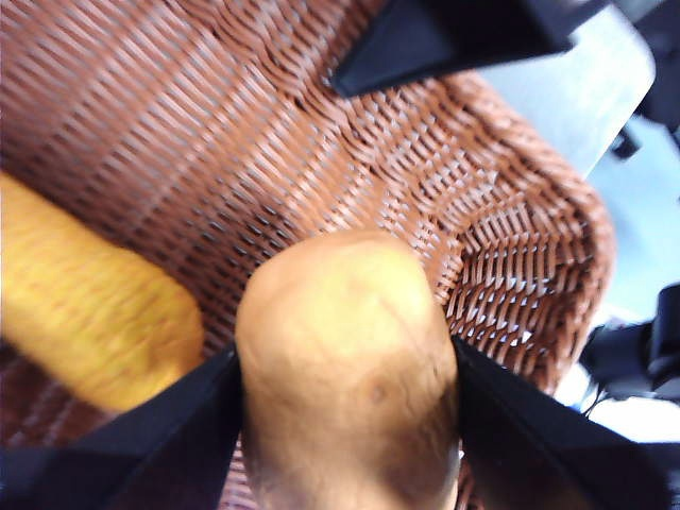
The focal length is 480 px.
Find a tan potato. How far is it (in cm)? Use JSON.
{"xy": [345, 362], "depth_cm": 12.0}
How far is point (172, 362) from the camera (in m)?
0.117
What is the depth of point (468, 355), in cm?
14.3
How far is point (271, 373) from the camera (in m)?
0.125
